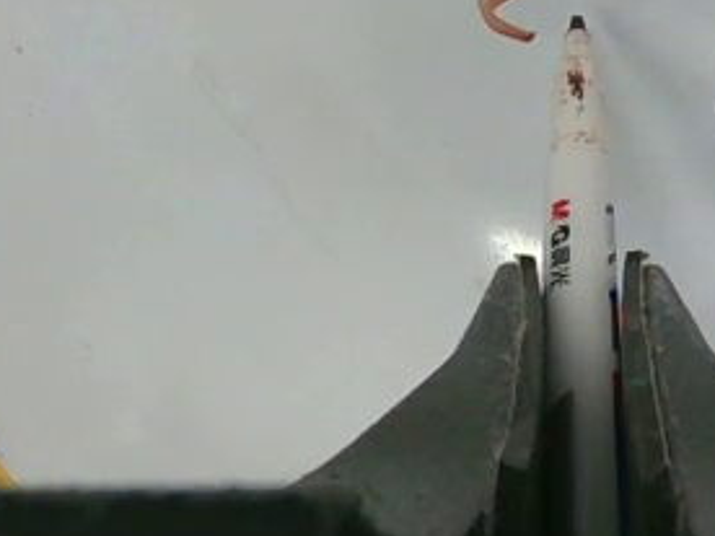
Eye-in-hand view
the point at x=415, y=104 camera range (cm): 21.6
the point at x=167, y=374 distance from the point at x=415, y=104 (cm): 10.2
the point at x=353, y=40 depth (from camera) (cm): 21.7
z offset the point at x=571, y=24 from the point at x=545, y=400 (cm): 9.6
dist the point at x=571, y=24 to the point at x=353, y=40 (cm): 4.5
